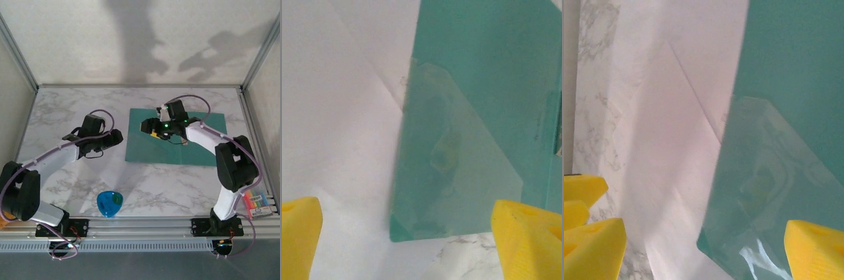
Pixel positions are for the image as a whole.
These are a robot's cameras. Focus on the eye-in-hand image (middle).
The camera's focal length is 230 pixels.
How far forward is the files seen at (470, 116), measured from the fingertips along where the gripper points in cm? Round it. Around 16 centimeters forward.
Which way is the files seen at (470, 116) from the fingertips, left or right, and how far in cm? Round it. Should be 7 centimeters to the right.
